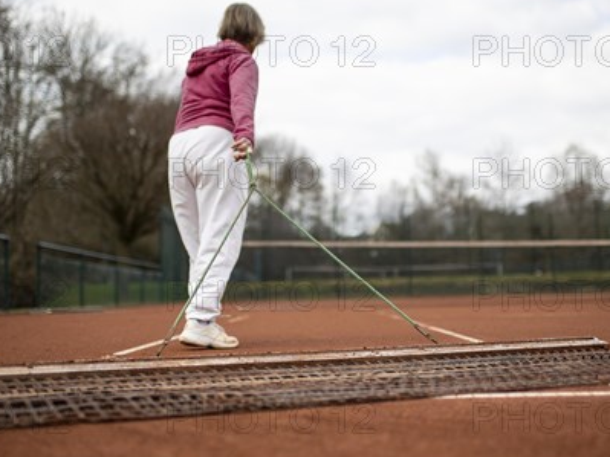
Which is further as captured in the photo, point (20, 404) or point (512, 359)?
point (512, 359)

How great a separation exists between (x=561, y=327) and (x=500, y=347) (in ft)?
9.62

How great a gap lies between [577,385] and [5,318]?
10.0 m

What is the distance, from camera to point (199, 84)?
4811 millimetres

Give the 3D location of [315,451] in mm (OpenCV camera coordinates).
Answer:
(30, 606, 1941)

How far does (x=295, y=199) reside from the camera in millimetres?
43270

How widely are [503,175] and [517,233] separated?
741 centimetres

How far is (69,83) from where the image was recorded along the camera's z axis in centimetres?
3105

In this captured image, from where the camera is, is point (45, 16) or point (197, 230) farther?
point (45, 16)

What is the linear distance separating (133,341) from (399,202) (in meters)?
22.1

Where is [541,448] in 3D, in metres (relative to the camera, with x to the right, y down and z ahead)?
(0.65, 0.60, 1.94)

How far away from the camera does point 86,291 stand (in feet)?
61.2

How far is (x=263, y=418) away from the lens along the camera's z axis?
2.40m

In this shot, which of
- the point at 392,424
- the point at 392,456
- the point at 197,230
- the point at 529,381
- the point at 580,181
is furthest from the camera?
the point at 580,181

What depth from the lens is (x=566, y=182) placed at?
2773 cm

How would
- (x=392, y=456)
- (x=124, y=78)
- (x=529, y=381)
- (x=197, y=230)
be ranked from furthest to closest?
(x=124, y=78) → (x=197, y=230) → (x=529, y=381) → (x=392, y=456)

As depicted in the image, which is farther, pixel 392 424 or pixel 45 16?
pixel 45 16

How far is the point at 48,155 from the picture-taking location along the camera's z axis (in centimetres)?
2633

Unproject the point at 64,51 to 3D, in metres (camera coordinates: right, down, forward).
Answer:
(-10.28, -7.60, 30.45)

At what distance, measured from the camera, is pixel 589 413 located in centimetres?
241

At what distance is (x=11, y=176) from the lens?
2245 centimetres

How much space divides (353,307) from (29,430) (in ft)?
38.0

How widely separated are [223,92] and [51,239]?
82.6 feet
